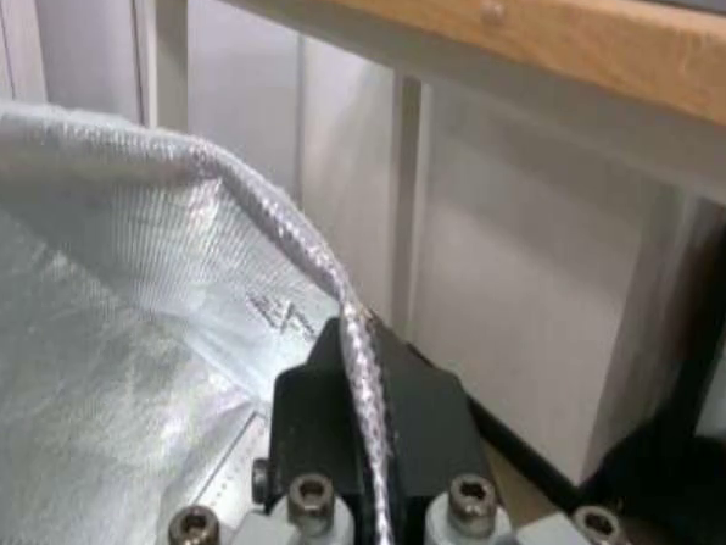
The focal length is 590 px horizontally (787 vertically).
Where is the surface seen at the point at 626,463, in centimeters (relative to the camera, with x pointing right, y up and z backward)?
(48.3, -26.6, -112.2)

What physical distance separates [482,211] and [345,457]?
42.81 inches

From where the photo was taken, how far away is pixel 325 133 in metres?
1.502

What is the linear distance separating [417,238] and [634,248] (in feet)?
1.527

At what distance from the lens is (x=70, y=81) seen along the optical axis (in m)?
1.079

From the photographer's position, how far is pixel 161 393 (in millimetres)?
192

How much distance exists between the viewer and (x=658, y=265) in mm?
1002

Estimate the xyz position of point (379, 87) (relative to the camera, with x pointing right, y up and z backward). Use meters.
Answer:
(0.032, 0.299, -1.321)

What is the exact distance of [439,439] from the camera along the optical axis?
4.32 inches

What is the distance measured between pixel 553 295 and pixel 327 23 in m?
0.789

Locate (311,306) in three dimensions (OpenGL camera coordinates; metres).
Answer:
(-0.014, -0.007, -0.157)

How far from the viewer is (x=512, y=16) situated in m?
0.270

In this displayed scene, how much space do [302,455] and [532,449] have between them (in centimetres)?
114.4

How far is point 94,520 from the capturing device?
19.7cm

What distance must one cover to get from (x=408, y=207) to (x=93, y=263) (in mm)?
1053

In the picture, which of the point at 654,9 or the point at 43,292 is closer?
the point at 43,292

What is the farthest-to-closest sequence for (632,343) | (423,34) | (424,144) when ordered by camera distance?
1. (424,144)
2. (632,343)
3. (423,34)

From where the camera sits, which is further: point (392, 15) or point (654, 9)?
point (392, 15)

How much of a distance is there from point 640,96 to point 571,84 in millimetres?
30

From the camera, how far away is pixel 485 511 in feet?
0.304

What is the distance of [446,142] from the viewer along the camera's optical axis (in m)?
1.199

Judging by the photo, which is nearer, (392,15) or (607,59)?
(607,59)

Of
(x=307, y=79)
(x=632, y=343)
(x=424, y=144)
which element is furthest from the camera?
(x=307, y=79)
